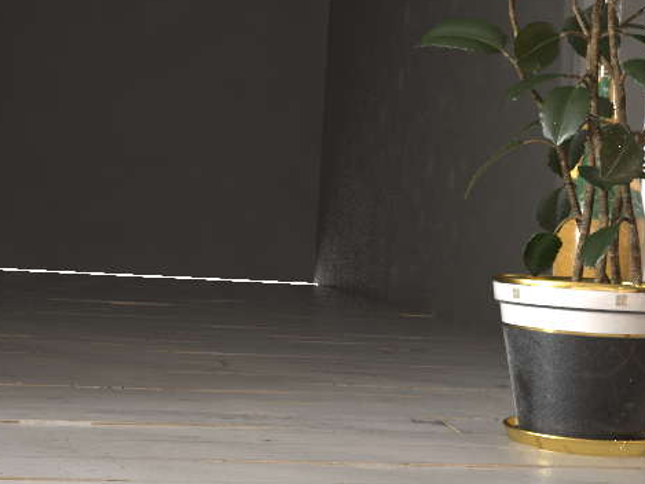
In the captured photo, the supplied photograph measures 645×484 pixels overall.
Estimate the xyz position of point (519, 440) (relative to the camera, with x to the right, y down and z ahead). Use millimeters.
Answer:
(349, 352, 2173)

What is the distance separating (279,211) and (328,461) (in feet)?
22.1

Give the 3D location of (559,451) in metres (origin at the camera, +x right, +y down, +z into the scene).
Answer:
(0.41, 0.36, 2.11)

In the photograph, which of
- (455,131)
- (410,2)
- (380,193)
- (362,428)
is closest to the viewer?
(362,428)

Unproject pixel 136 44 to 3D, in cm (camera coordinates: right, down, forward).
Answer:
(-129, -137, 839)

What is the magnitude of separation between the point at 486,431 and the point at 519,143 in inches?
21.4

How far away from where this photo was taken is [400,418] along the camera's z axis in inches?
93.8

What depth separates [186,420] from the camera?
221cm

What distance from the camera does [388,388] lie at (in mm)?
2864

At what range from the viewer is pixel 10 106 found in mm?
8230

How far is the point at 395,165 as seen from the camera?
656cm

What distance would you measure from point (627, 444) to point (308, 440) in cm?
54

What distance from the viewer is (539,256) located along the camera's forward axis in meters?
2.34

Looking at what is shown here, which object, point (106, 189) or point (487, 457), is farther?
point (106, 189)

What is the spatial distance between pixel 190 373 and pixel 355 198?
4.60 m

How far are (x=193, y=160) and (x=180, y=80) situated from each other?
1.85ft

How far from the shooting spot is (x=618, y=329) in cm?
206

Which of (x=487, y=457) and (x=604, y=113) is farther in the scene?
(x=604, y=113)

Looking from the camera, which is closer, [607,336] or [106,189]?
[607,336]

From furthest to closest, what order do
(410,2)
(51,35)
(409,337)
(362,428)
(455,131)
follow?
(51,35) > (410,2) > (455,131) > (409,337) > (362,428)

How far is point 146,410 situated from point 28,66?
635 cm

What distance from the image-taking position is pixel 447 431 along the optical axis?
229cm

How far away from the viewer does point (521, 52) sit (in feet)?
7.01
